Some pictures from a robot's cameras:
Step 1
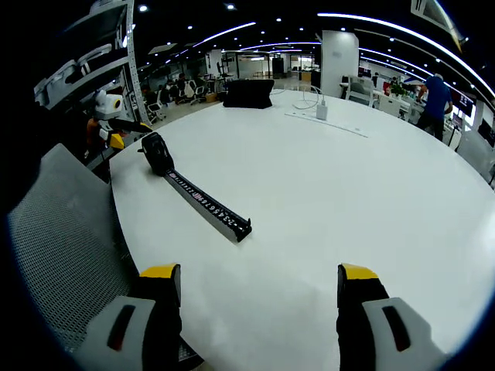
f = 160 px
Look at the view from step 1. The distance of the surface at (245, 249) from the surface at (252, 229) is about 1.2 inches.
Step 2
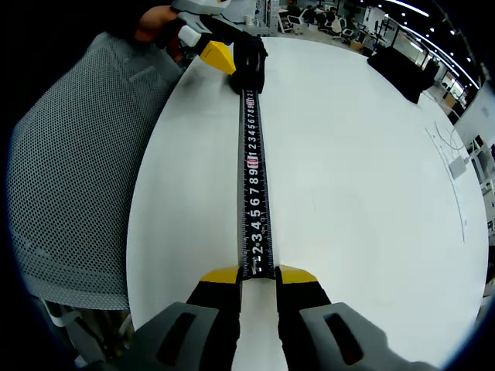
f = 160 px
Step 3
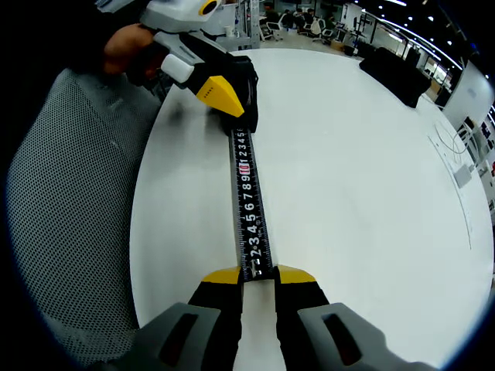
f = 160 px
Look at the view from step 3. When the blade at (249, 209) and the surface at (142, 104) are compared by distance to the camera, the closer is the blade at (249, 209).
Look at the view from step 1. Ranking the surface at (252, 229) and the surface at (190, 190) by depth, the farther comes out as the surface at (190, 190).
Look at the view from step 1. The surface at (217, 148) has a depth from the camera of 14.7 inches.
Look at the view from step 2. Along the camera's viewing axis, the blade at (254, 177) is 5.7 inches out.
